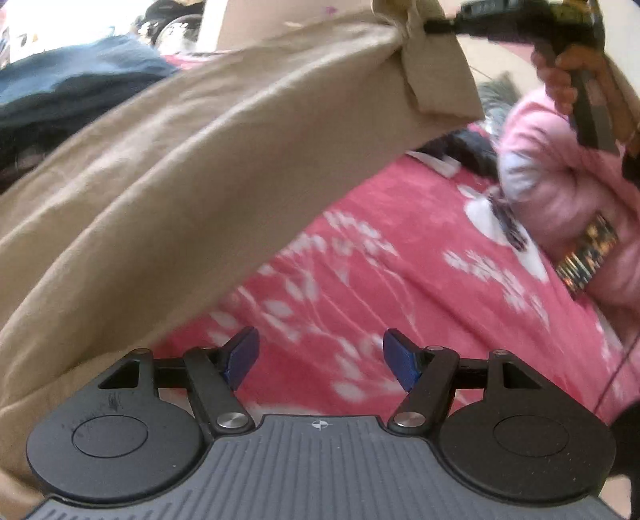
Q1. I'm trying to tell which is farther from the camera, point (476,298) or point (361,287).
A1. Between point (361,287) and point (476,298), the one that lies farther from the camera is point (476,298).

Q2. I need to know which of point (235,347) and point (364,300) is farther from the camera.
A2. From the camera's viewpoint, the farther of point (235,347) and point (364,300) is point (364,300).

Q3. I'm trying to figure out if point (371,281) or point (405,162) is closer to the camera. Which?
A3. When point (371,281) and point (405,162) are compared by distance to the camera, the closer is point (371,281).

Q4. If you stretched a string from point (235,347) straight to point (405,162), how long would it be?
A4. The distance separating point (235,347) and point (405,162) is roughly 42.9 cm.

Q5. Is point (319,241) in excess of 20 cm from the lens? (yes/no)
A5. yes

